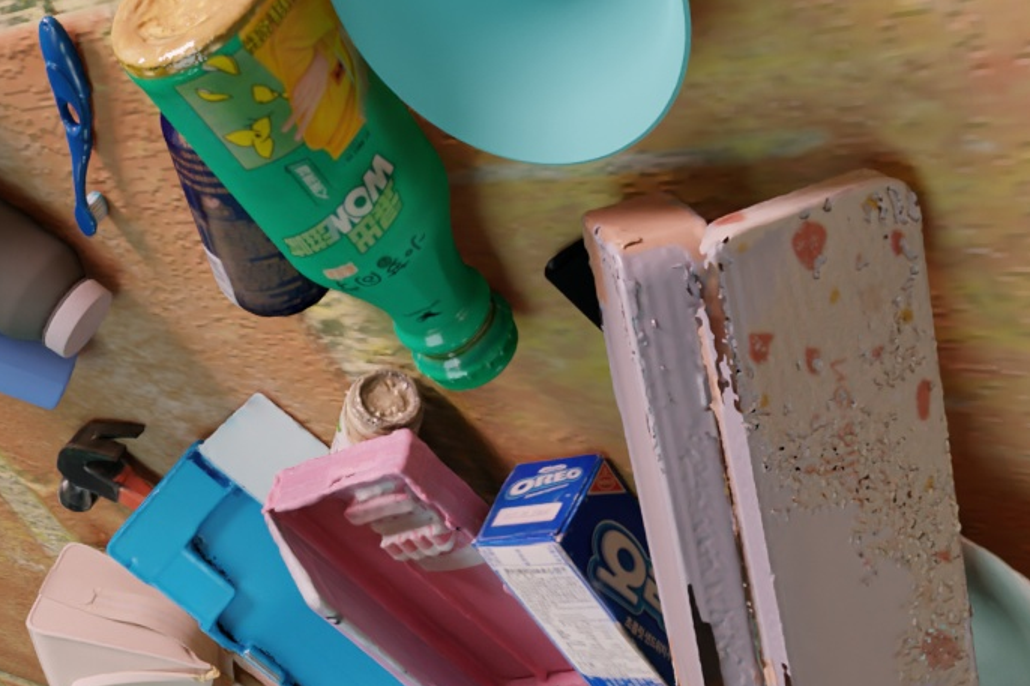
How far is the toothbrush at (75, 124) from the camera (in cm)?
64.3
